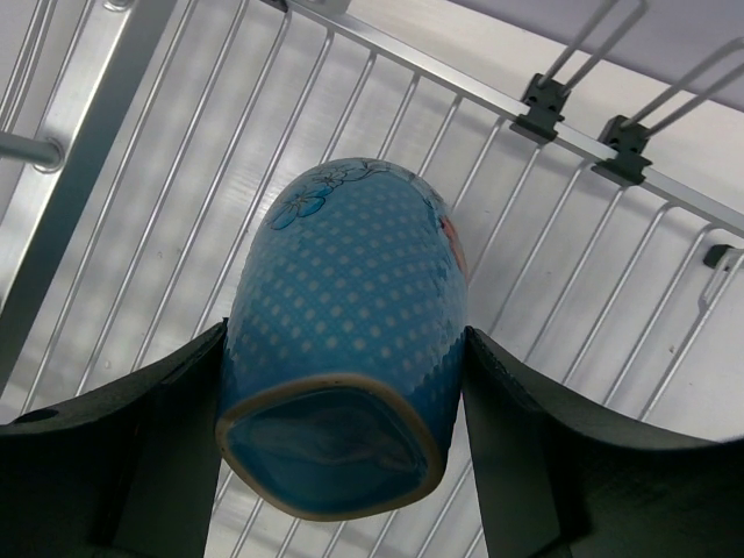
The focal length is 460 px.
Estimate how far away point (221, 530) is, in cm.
30.7
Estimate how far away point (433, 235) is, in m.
0.14
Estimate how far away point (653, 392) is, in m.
0.29
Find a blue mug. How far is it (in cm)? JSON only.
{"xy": [340, 398], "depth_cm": 10.1}
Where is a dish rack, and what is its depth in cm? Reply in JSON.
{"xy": [154, 136], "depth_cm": 27.9}
